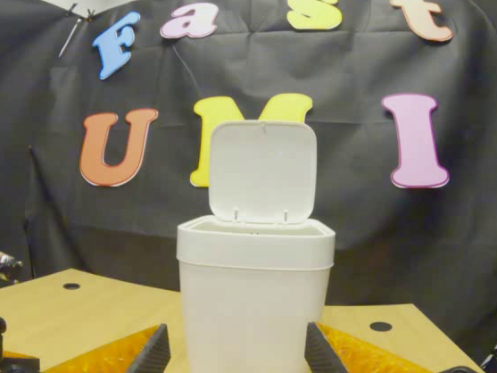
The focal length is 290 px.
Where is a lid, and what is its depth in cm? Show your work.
Pixel: (264, 151)
Opposite edges: (209, 170), (316, 173)
Apparent span = sqrt((316 - 209)**2 + (173 - 170)**2) = 107 px
Actual span ~ 18.6 cm
Depth = focal length * actual span / apparent span = 290 * 18.6 / 107 = 50.4 cm
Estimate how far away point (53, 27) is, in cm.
79.4
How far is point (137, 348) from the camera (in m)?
0.114
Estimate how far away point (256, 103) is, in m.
0.764
